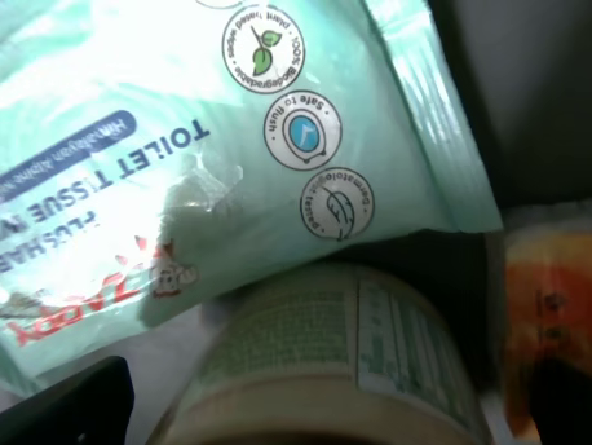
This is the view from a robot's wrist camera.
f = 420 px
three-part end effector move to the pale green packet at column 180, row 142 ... 3 cm to the left / 5 cm up / 1 cm forward.
